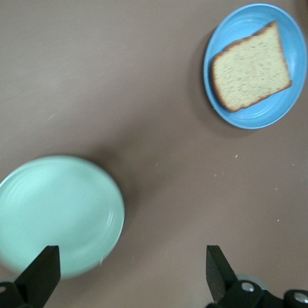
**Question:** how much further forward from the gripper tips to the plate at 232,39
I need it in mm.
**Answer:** Approximately 273mm.

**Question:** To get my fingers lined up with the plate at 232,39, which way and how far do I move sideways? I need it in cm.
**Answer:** It's 14.9cm right.

